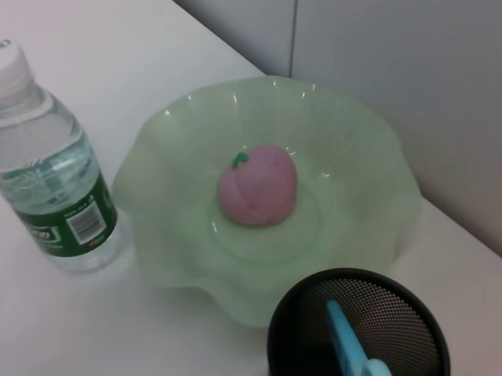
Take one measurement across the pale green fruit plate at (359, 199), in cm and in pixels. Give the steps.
Real span ≈ 21.6 cm
Edges: (136, 250), (396, 134)
Span in pixels = √((396 - 136)² + (250 - 134)²) = 285 px
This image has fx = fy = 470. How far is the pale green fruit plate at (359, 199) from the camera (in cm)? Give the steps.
Distance from the camera = focal length · real span / span in pixels = 470 · 21.6 / 285 = 35.6 cm
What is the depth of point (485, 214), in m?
0.387
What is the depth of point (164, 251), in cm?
34.4
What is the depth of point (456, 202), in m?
0.406
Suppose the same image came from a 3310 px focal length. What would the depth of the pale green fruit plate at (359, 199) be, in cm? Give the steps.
Distance from the camera = focal length · real span / span in pixels = 3310 · 21.6 / 285 = 250.9 cm
